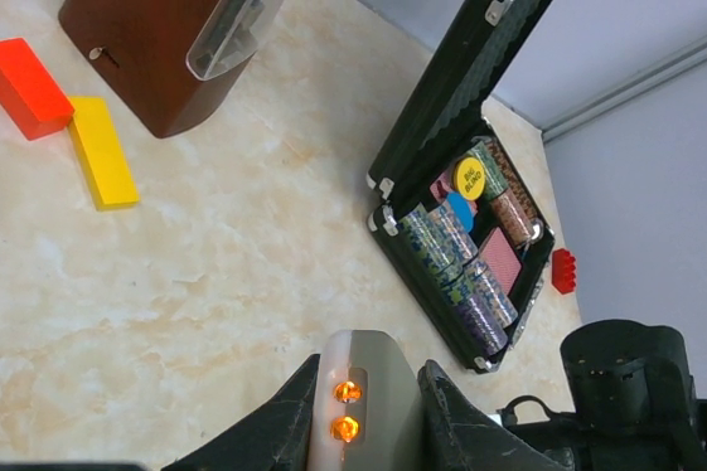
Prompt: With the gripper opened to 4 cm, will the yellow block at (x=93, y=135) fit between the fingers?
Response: yes

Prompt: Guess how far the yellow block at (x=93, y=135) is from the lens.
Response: ~13.9 in

